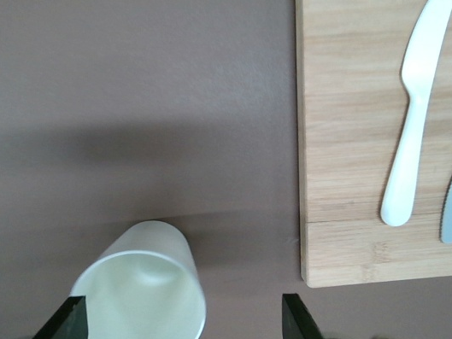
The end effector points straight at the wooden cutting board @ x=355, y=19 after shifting 11 centimetres right and 16 centimetres up.
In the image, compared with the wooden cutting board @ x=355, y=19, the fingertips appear lower.
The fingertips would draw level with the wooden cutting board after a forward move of 8 centimetres.
